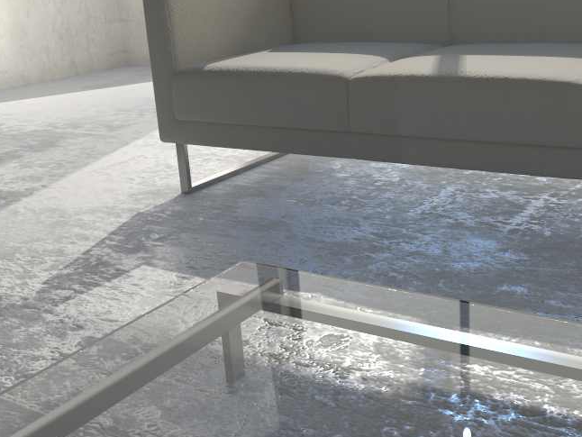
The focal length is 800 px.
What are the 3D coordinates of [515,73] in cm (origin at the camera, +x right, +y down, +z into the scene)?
(49, -31, 171)

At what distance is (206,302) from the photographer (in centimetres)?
112

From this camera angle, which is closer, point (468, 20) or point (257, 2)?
point (468, 20)

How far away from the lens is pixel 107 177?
8.62ft

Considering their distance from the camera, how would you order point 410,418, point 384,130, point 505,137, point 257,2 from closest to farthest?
1. point 410,418
2. point 505,137
3. point 384,130
4. point 257,2

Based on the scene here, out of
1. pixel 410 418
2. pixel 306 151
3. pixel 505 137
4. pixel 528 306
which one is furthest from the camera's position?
pixel 306 151

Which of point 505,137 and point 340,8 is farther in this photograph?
point 340,8

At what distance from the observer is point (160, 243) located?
195 cm

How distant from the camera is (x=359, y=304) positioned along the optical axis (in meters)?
1.07

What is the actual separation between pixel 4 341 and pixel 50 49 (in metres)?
4.01

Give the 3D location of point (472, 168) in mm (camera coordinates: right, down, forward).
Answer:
(415, -115, 1810)

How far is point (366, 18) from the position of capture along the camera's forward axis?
2.51 metres

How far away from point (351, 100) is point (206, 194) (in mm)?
615

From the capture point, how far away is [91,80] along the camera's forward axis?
16.4 feet

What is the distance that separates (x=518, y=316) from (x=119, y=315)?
0.84 meters

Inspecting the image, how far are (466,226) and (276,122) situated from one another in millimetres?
555

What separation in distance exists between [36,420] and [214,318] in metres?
0.28

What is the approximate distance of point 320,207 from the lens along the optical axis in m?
2.14

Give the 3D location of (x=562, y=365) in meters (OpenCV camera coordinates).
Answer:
(0.30, 0.16, 0.88)

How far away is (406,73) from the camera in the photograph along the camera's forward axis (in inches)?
72.6

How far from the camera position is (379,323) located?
101 centimetres

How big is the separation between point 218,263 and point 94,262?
0.30 meters

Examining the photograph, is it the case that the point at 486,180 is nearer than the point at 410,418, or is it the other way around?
the point at 410,418
